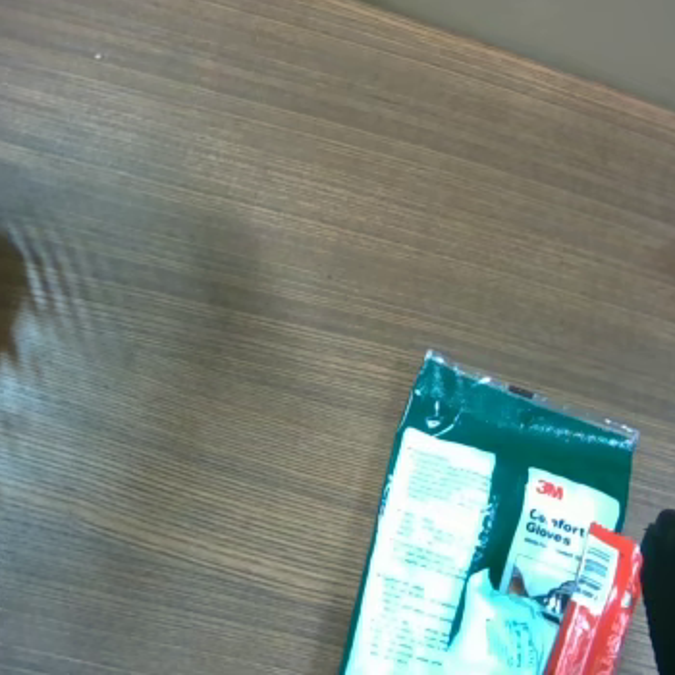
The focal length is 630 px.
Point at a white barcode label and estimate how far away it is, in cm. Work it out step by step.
Pixel: (596, 571)
Endpoints: (588, 608), (604, 544)
Apparent size = sqrt((604 - 588)^2 + (608 - 544)^2) = 66 px
Physical size: about 3.4 cm
Distance = focal length * physical size / apparent size = 630 * 3.4 / 66 = 32.5 cm
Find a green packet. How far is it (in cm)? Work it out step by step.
Pixel: (512, 465)
Endpoints: (381, 510), (579, 560)
Apparent size = sqrt((579 - 381)^2 + (560 - 510)^2) = 204 px
Physical size: about 11.1 cm
Distance = focal length * physical size / apparent size = 630 * 11.1 / 204 = 34.3 cm
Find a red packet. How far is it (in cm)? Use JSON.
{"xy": [596, 614], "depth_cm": 32.8}
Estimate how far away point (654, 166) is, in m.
0.43
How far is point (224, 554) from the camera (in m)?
0.32
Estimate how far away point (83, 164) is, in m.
0.38
